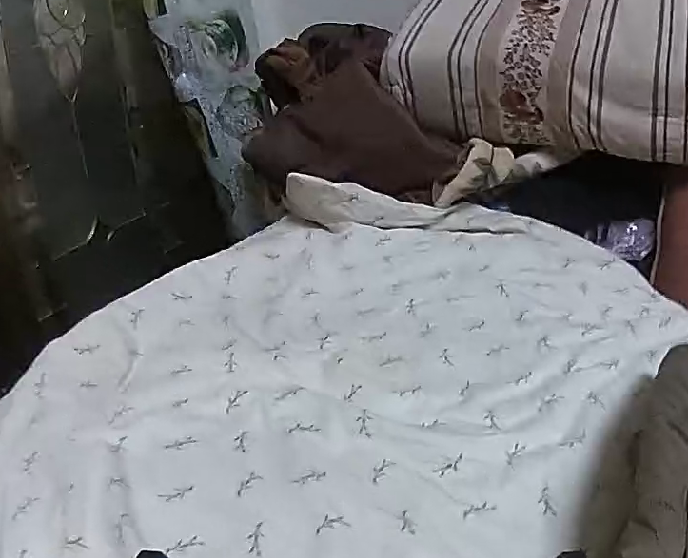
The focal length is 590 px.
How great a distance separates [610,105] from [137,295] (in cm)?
60.7

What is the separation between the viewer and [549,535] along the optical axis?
1.129ft

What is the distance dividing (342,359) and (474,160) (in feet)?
1.145

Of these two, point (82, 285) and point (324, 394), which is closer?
point (324, 394)

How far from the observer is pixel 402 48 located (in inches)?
31.82

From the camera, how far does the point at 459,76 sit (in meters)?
0.759

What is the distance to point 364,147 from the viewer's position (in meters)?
0.803

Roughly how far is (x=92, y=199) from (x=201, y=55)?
1.049 feet

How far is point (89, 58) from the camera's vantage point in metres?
0.915

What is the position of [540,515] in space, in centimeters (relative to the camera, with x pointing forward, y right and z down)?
(36.0, 13.6, 15.8)

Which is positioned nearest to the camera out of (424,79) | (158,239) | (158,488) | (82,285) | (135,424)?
(158,488)

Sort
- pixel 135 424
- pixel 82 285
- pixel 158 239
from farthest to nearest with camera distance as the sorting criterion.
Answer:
pixel 158 239 > pixel 82 285 > pixel 135 424

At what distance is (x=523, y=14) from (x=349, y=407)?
1.992ft

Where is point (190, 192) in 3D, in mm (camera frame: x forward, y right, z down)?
(1149, -305, -181)

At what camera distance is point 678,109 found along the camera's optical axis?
61.5cm

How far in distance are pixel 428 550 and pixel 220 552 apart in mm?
135

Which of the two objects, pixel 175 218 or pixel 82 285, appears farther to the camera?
pixel 175 218

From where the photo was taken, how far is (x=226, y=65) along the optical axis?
1.029m

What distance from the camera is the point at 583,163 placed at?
794mm

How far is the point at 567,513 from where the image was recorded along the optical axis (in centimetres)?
36.1

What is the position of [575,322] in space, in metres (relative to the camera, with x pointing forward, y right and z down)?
(0.586, 0.243, 0.039)

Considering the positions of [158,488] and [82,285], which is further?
[82,285]

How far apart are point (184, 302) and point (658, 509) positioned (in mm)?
528
